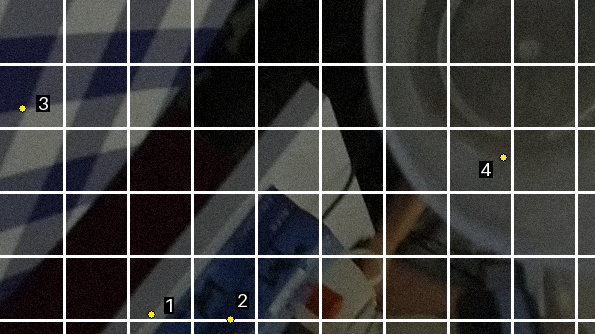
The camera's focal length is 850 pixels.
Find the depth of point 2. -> 76.2 cm
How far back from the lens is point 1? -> 73.9 cm
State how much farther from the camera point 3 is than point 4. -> 23.9 cm
